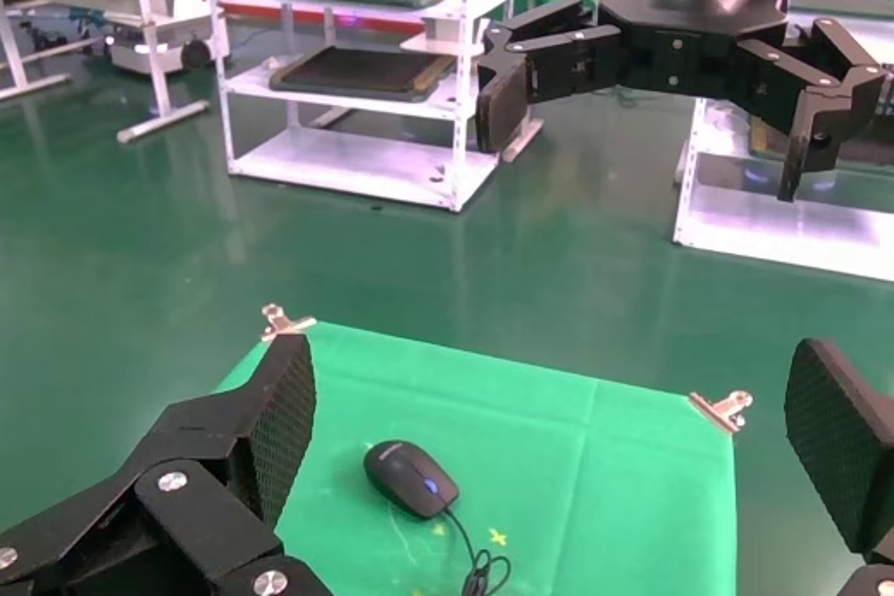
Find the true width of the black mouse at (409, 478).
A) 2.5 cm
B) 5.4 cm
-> B
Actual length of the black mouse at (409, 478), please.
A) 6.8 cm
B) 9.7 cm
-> B
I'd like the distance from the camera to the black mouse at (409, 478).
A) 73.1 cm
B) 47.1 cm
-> A
